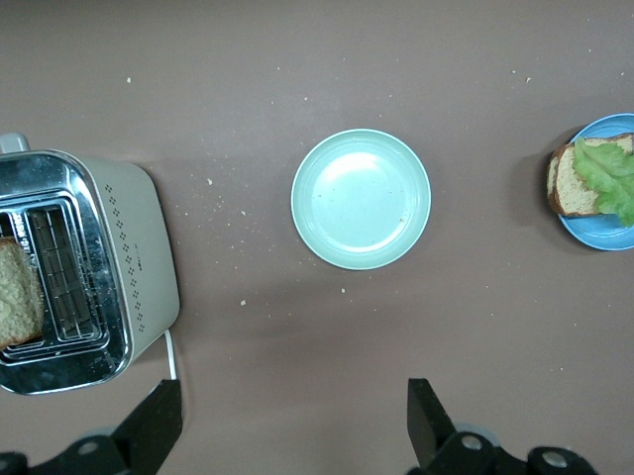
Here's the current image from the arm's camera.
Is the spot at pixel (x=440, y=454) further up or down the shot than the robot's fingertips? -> down
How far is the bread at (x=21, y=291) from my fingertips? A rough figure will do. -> 37 cm
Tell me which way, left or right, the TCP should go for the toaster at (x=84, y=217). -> left
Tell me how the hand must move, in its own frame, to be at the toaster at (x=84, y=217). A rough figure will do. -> left: 22 cm; up: 7 cm; forward: 22 cm
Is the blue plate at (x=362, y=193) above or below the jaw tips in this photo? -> above
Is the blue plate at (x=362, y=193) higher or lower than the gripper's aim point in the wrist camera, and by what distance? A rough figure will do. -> up: 10 cm
